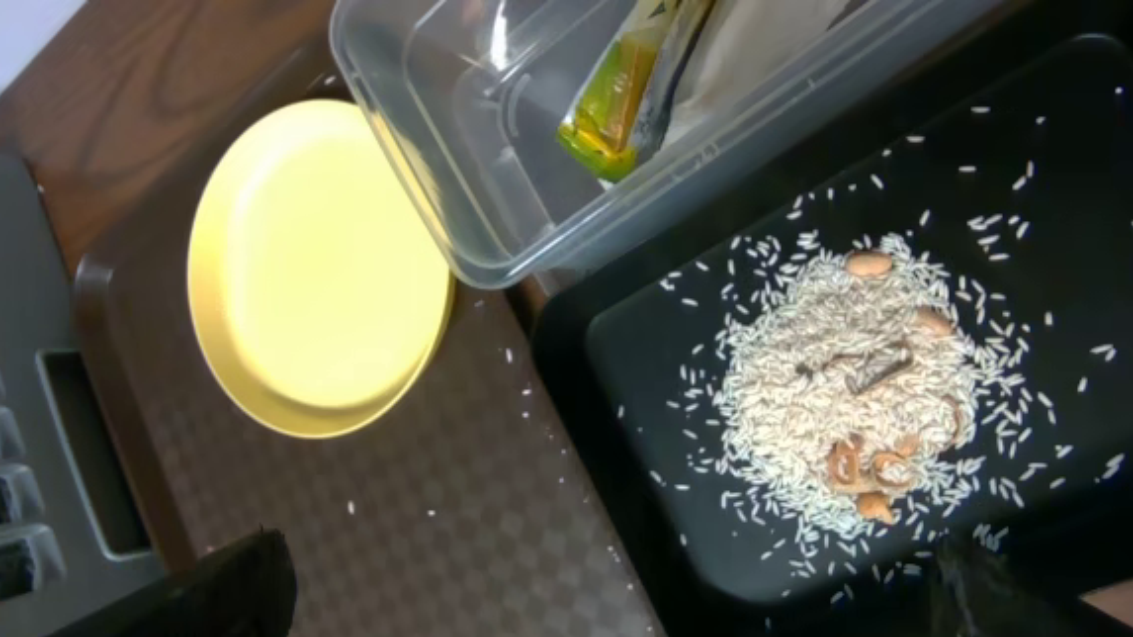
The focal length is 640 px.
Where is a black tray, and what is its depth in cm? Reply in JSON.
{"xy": [1106, 531], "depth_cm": 23.6}
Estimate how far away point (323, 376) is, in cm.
37.2
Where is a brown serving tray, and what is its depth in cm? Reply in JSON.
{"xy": [473, 610], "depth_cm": 34.2}
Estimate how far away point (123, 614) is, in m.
0.067
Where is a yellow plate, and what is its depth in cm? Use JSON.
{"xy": [319, 270], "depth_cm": 37.1}
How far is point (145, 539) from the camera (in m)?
0.420
